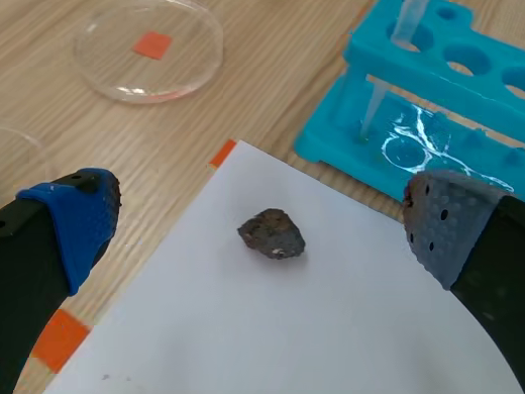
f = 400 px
Q: What gripper opening do I need for the small dark stone at column 272, row 234? No need to be exact.
A: 2 cm
Q: Along the viewing direction, how far away is the small dark stone at column 272, row 234? No need to be exact.
A: 16 cm
